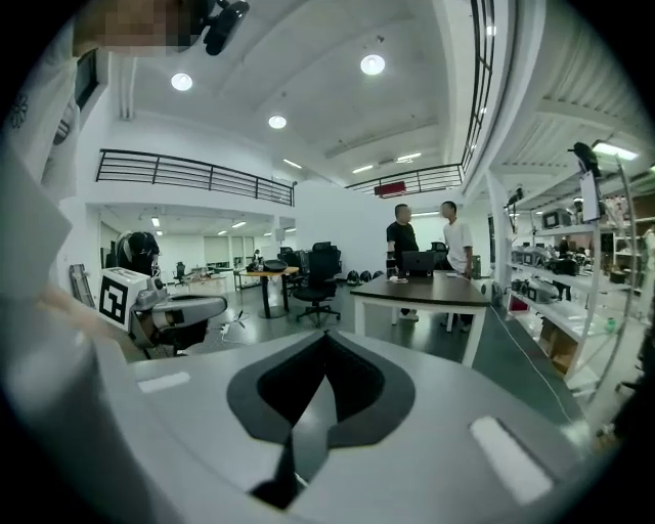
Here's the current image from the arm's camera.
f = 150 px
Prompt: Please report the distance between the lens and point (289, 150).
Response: ~18.8 ft

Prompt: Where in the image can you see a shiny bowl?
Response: no shiny bowl in this image

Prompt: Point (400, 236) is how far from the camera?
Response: ~5.9 ft

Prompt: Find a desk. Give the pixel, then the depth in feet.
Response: (425, 292), 2.7 ft

